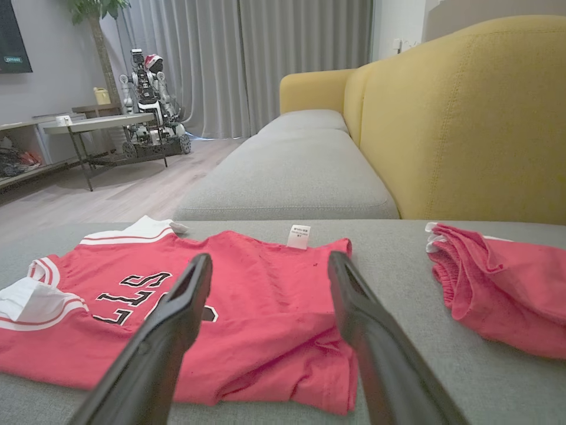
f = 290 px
Tell me how far into the scene the garment @ (x=265, y=295) sits, measured from the camera. I need it in centimeters. Answer in a sentence.
It's about 30.1 cm away.
The surface at (x=188, y=305) — depth in centimeters? Tell me briefly.
8.5 cm from the camera.
Quick one: depth of the surface at (x=29, y=87) in centimeters? Tell me briefly.
Around 241.0 cm.
Tell me the distance between the camera and the surface at (x=141, y=186). I need it in centimeters. Tell me briefly.
Roughly 206.0 cm.
Say whether the surface at (x=521, y=210) is located less than 100 cm from the camera that shot this.
yep
